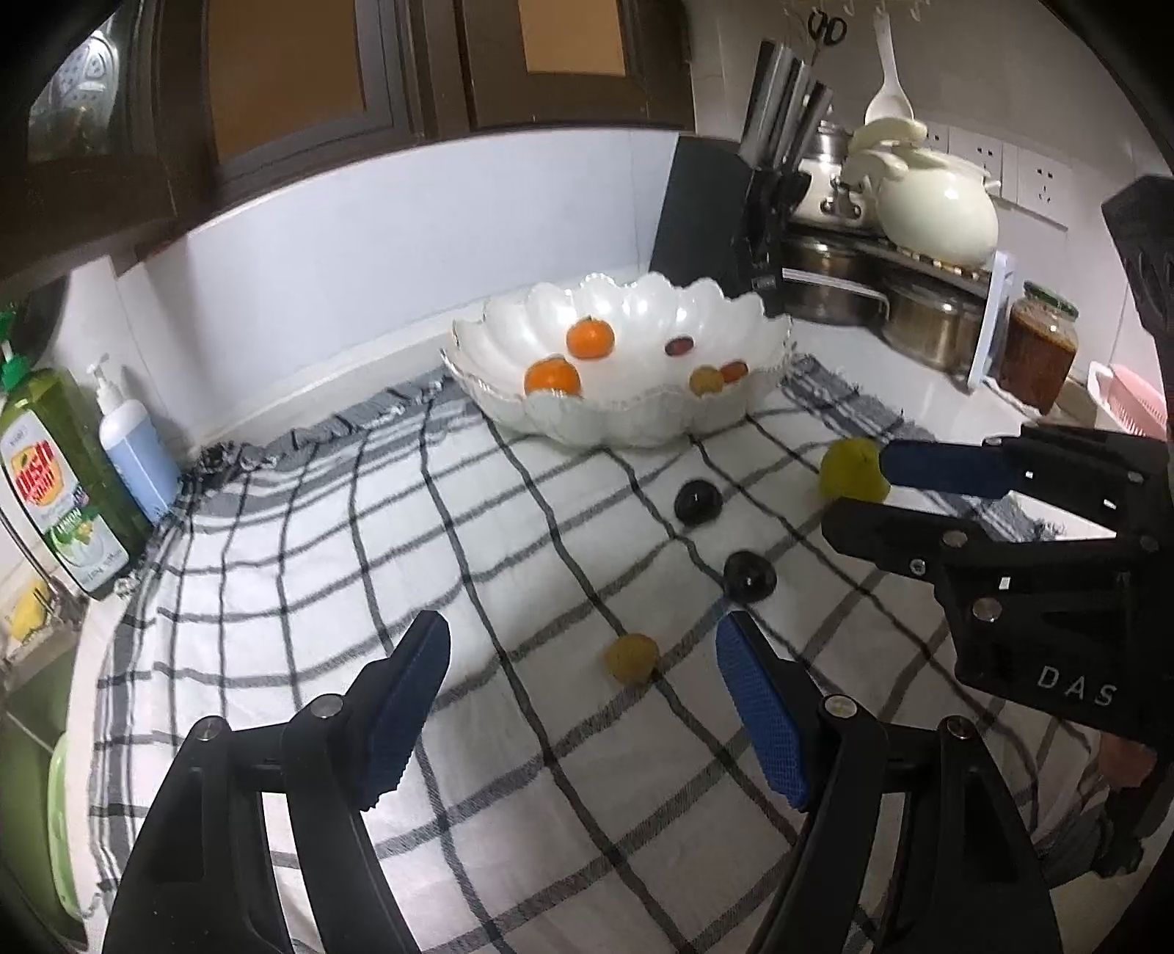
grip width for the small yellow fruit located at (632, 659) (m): 0.024
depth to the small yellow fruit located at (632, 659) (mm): 182
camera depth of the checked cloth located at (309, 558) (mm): 266
